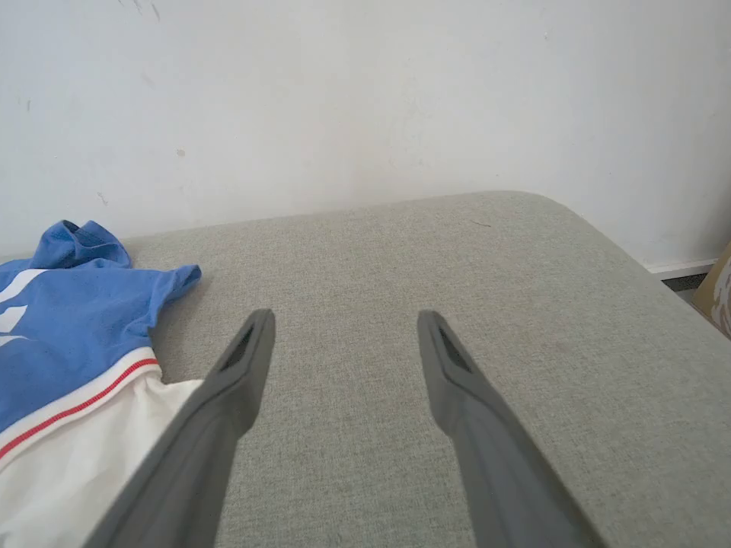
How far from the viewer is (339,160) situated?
1.668ft

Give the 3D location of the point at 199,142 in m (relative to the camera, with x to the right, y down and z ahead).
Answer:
(-0.210, -0.166, 0.463)

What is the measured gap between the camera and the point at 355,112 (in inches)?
18.55

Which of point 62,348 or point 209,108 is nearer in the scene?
point 62,348

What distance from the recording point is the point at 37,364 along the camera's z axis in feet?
0.661

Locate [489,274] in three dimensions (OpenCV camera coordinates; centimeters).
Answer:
(10.0, 0.0, 31.2)

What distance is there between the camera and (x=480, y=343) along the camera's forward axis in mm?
252

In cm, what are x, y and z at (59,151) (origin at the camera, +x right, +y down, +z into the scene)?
(-38.2, -15.3, 43.9)

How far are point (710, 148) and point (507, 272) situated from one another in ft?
1.738

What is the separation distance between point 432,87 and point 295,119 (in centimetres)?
17.5

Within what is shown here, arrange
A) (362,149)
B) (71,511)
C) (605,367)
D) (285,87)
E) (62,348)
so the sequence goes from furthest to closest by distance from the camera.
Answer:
(362,149), (285,87), (605,367), (62,348), (71,511)

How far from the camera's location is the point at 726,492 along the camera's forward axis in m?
0.182

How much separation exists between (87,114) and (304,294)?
14.65 inches

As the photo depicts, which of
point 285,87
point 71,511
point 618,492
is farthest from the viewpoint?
point 285,87

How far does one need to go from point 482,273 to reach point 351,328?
124mm

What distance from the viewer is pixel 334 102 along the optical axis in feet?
1.508

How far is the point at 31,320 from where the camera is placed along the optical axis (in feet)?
0.806

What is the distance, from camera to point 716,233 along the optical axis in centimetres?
70.0

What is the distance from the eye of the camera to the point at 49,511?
146 millimetres

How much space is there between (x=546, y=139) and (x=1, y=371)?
24.30 inches

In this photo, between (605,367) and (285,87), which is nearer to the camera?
(605,367)

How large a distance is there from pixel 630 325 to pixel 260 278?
0.911ft

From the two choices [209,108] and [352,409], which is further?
[209,108]
